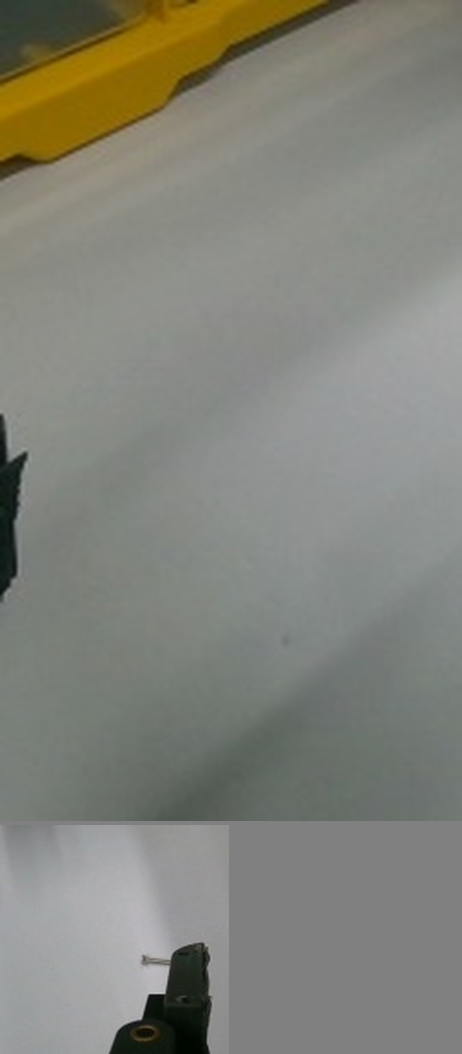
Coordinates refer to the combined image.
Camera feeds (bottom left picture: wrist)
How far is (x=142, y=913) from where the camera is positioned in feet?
0.868

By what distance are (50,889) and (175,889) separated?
94 mm

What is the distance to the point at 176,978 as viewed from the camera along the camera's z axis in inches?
3.38

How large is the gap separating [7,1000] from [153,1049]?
217mm

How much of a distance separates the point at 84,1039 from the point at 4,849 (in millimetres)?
170

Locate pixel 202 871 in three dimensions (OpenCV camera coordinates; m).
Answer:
(0.064, -0.049, 0.263)

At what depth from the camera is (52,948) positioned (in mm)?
274

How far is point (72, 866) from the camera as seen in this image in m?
0.296

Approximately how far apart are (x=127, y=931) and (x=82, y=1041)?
7.8 cm

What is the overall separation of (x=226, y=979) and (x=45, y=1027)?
0.397ft

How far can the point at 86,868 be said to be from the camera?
293 mm

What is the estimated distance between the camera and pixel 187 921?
0.827 feet

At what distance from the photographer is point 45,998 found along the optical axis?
0.261 metres

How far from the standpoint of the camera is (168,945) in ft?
0.819

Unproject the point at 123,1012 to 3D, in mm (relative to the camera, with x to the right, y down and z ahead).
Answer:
(7, 47, 241)

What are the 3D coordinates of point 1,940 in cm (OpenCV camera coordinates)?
(-7.9, 0.1, 28.8)

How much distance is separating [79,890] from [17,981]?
7.7cm

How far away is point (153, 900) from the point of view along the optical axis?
266mm
